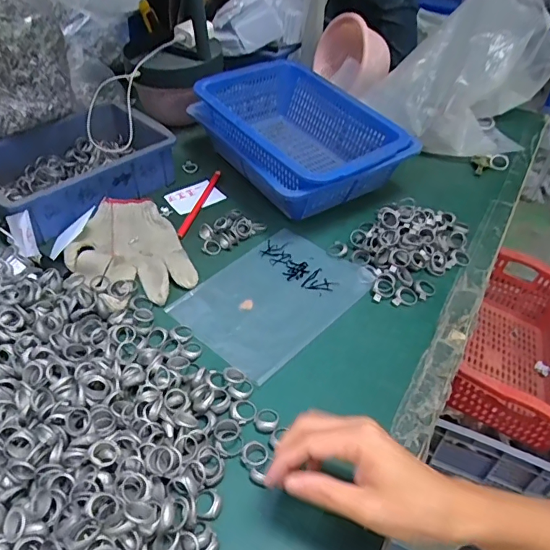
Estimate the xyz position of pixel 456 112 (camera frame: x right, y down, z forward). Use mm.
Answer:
(308, -275, 799)

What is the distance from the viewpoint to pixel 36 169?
680mm

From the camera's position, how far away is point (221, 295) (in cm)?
53.5

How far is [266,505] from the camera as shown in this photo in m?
0.366

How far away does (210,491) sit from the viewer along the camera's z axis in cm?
36.9

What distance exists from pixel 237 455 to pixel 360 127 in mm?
517

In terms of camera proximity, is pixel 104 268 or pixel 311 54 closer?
pixel 104 268

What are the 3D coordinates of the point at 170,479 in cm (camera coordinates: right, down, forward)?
(-8.2, 16.1, 36.8)

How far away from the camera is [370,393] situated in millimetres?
440

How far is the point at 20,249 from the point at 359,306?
1.365 feet

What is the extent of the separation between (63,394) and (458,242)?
479 millimetres

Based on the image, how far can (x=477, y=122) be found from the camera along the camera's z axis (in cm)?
82.1

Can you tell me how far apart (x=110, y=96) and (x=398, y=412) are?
2.506ft

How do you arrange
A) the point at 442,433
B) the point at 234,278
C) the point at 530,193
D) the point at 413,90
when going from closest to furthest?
the point at 234,278 < the point at 413,90 < the point at 442,433 < the point at 530,193

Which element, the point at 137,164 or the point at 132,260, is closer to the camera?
the point at 132,260

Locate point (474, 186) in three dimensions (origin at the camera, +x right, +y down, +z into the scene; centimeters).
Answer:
(29.7, -13.2, 70.3)

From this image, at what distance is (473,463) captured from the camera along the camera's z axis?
3.104ft

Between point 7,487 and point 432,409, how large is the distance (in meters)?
0.357

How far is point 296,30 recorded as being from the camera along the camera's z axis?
3.102ft

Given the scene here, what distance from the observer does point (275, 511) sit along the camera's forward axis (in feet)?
1.195

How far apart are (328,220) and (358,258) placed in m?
0.086

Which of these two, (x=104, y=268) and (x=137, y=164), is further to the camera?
(x=137, y=164)

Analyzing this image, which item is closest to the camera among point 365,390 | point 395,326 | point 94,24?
point 365,390
